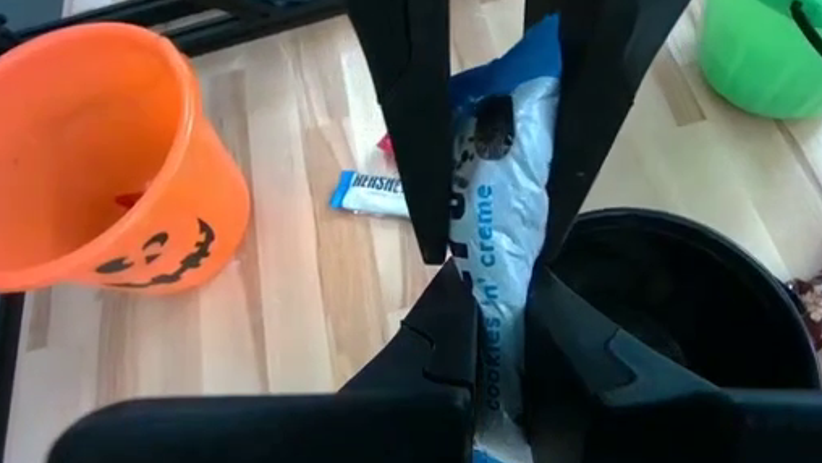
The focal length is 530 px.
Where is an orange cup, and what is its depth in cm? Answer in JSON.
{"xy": [96, 193], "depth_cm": 38.1}
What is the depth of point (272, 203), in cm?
40.9
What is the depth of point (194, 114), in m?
0.29
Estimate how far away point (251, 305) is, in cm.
37.7
